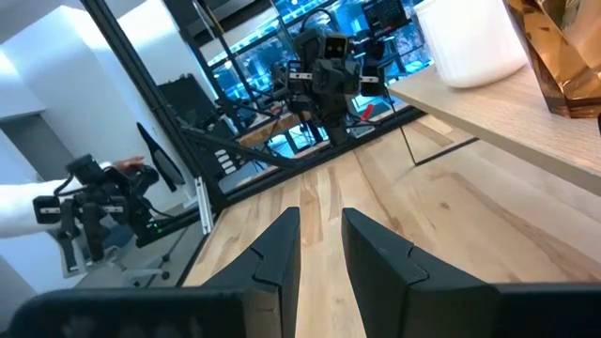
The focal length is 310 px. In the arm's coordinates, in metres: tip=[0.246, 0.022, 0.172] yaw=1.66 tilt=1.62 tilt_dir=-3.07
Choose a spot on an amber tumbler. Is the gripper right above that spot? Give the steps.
Amber tumbler: pixel (558, 23)
Where the gripper would land: below the image
Gap right in the image ≈ 0.151 m
Gap up in the image ≈ 0.085 m
Image right, in the arm's axes = (cos(yaw), sin(yaw)) = (cos(1.66), sin(1.66)) = (-0.089, 0.996)
Image up, in the arm's axes = (-sin(yaw), cos(yaw)) = (-0.996, -0.089)
Move = gap right × image right + gap up × image up = 0.151 × (-0.089, 0.996) + 0.085 × (-0.996, -0.089) = (-0.098, 0.143) m
Goal = tip + move = (0.246, 0.022) + (-0.098, 0.143) = (0.148, 0.165) m
Distance to move = √((-0.098)² + 0.143²) = 0.173 m
Lined up (within 0.02 m)? 0.173 ≥ 0.02, so no
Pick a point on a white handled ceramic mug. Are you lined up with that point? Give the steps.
White handled ceramic mug: pixel (479, 55)
Where the gripper would land: below the image
Gap right in the image ≈ 0.157 m
Gap up in the image ≈ 0.180 m
Image right, in the arm's axes = (cos(yaw), sin(yaw)) = (cos(1.66), sin(1.66)) = (-0.089, 0.996)
Image up, in the arm's axes = (-sin(yaw), cos(yaw)) = (-0.996, -0.089)
Move = gap right × image right + gap up × image up = 0.157 × (-0.089, 0.996) + 0.180 × (-0.996, -0.089) = (-0.193, 0.140) m
Goal = tip + move = (0.246, 0.022) + (-0.193, 0.140) = (0.053, 0.162) m
Distance to move = √((-0.193)² + 0.140²) = 0.238 m
Lined up (within 0.02 m)? 0.238 ≥ 0.02, so no
